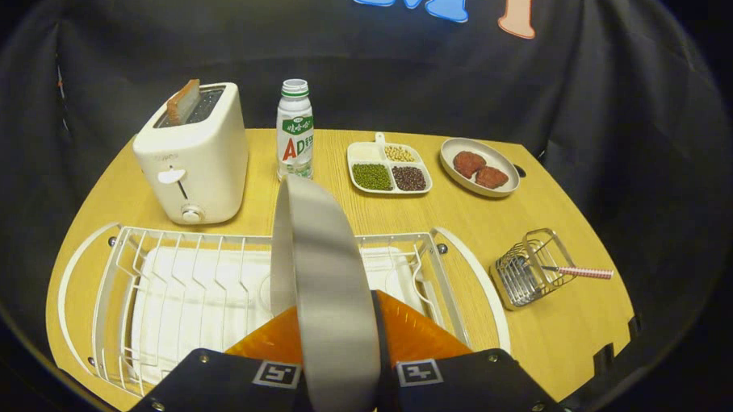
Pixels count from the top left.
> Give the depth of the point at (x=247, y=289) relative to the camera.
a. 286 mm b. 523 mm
a
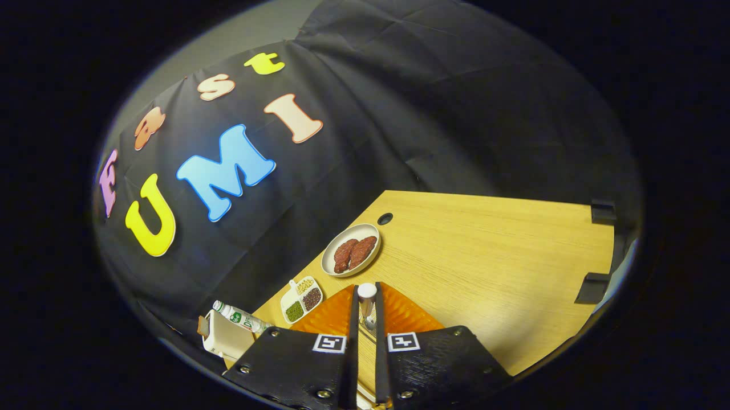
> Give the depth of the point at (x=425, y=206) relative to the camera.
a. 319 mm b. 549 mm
b
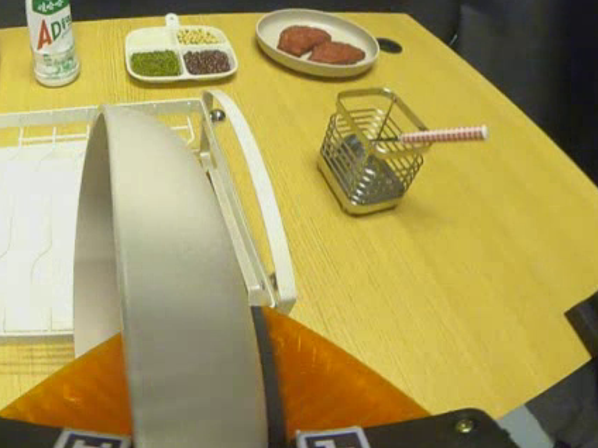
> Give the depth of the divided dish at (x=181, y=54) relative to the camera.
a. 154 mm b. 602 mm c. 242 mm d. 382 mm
b
